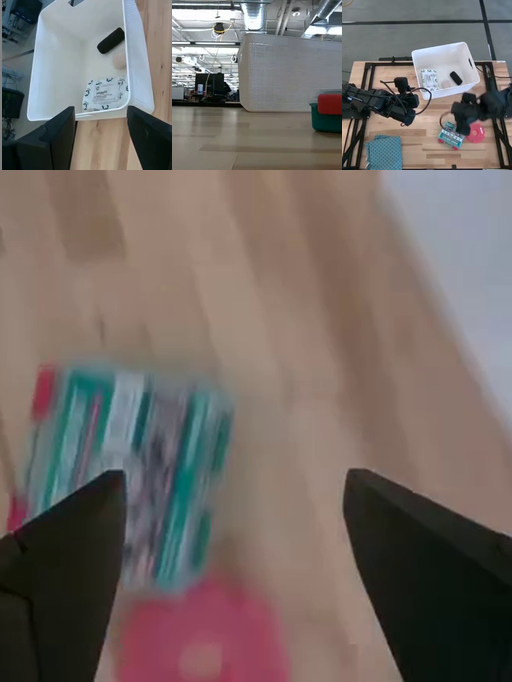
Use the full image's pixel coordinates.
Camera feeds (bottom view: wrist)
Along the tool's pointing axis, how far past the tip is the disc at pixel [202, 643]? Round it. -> The disc at pixel [202, 643]: 20 centimetres.
